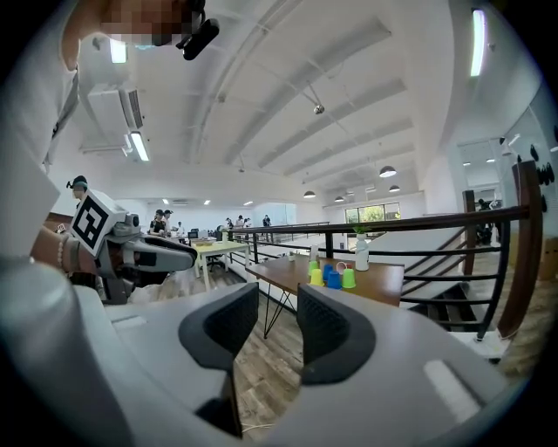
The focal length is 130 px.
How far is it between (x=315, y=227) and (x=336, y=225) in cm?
23.9

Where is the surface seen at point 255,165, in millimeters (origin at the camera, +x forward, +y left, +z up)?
(5212, 829, 2195)

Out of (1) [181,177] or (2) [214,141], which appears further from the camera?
(1) [181,177]

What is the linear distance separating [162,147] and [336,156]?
19.465ft

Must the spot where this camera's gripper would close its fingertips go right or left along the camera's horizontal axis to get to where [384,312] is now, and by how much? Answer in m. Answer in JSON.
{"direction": "right", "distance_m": 0.068}

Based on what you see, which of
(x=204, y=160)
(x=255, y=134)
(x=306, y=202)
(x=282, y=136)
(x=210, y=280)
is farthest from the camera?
(x=306, y=202)

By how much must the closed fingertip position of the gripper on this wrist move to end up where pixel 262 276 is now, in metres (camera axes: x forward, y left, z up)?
(0.747, 0.082, -0.341)

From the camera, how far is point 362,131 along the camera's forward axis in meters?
3.202

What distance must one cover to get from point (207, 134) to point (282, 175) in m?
3.568

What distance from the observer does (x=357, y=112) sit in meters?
2.513

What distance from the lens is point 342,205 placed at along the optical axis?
19.622 feet

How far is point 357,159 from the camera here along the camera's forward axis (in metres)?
4.544

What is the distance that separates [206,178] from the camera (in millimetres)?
4399

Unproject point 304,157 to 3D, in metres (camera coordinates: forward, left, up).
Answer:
(4.902, -1.142, 2.417)

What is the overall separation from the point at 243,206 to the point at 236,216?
0.497 m

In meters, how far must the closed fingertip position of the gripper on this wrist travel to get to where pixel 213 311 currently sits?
0.056

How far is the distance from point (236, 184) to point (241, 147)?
151.1 cm

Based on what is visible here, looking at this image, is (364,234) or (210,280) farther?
(210,280)

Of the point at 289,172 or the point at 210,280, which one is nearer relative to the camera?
the point at 210,280

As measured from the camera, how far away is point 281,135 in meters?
3.705

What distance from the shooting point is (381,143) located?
3386 mm

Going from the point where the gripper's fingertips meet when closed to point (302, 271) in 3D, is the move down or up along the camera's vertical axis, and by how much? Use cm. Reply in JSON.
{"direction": "down", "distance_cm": 31.6}

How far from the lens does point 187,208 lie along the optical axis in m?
4.462

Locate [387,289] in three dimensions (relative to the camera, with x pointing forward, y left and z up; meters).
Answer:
(0.440, -0.496, -0.315)

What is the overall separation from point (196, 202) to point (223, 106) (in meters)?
3.572

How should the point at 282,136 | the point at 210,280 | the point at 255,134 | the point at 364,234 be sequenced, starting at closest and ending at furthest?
the point at 364,234 → the point at 210,280 → the point at 255,134 → the point at 282,136

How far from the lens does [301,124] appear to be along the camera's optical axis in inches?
128.41
